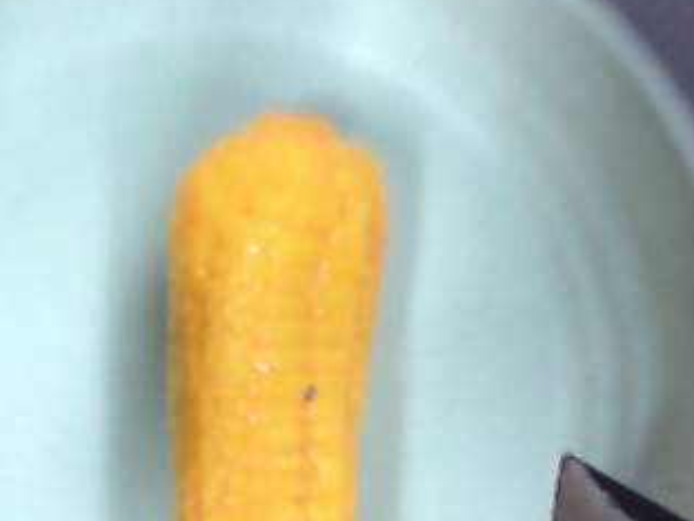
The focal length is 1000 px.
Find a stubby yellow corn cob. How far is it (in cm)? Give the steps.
Position in the image: (279, 214)
Opposite edges: (177, 465), (355, 468)
Size in the image = √((355 − 177)² + (468 − 465)²) = 178 px
Actual size ≈ 3.1 cm
Depth = focal length × actual size ÷ size in the image = 1000 × 3.1 ÷ 178 = 17.4 cm
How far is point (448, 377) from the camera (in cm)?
20.6
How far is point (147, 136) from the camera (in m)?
0.21
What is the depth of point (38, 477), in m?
0.20
